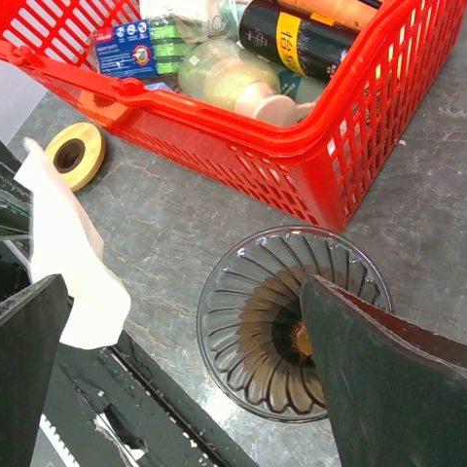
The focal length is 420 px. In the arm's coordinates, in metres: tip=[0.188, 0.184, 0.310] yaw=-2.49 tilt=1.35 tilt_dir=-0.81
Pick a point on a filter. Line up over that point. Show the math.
Filter: at (254, 342)
Where the gripper would land: (291, 352)
Error right in the image ≈ -0.019 m
Error up in the image ≈ 0.005 m
Image right, in the arm's axes = (cos(yaw), sin(yaw)) = (cos(-2.49), sin(-2.49)) = (-0.795, -0.606)
Image up, in the arm's axes = (-sin(yaw), cos(yaw)) = (0.606, -0.795)
Move = error right * image right + error up * image up = -0.019 * (-0.795, -0.606) + 0.005 * (0.606, -0.795) = (0.018, 0.008) m
New position = tip + move = (0.188, 0.184) + (0.018, 0.008) = (0.206, 0.192) m
Distance to move = sqrt(0.018^2 + 0.008^2) = 0.01970 m
Lined up to begin with (within 0.02 m)? 0.01970 < 0.02, so yes
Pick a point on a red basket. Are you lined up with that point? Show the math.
Red basket: at (374, 87)
Where the gripper would land: (291, 352)
Error right in the image ≈ 0.084 m
Error up in the image ≈ 0.147 m
Image right, in the arm's axes = (cos(yaw), sin(yaw)) = (cos(-2.49), sin(-2.49)) = (-0.795, -0.606)
Image up, in the arm's axes = (-sin(yaw), cos(yaw)) = (0.606, -0.795)
Move = error right * image right + error up * image up = 0.084 * (-0.795, -0.606) + 0.147 * (0.606, -0.795) = (0.022, -0.168) m
New position = tip + move = (0.188, 0.184) + (0.022, -0.168) = (0.210, 0.016) m
Distance to move = sqrt(0.022^2 + (-0.168)^2) = 0.169 m
Lined up (within 0.02 m)? 0.169 >= 0.02, so no
